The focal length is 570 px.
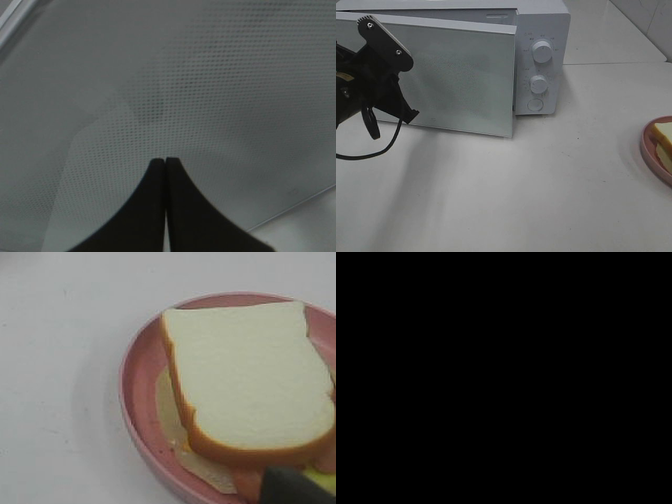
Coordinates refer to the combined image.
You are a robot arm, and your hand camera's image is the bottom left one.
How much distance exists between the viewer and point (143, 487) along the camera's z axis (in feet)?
1.319

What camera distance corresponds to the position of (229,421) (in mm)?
375

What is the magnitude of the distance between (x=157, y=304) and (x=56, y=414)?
0.153m

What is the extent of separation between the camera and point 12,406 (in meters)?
0.436

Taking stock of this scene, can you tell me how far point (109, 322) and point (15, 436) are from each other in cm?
14.3

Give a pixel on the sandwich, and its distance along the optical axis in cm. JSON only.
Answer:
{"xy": [250, 383], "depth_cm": 39.7}

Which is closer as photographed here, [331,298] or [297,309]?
[297,309]

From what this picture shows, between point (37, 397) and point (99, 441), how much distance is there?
2.53 inches

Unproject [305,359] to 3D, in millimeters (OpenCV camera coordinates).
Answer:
(93, -13, 413)

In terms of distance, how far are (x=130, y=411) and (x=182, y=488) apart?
0.072 metres

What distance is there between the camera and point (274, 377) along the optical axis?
1.316ft

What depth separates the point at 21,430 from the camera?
0.423 m

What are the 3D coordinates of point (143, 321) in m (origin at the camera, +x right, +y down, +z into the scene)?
(-0.022, -0.050, 0.511)

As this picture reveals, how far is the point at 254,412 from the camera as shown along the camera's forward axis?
1.250 feet

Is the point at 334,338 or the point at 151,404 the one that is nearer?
the point at 151,404

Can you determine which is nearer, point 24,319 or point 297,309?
point 297,309

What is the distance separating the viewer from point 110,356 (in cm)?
48.1

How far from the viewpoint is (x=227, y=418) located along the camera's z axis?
0.377 m
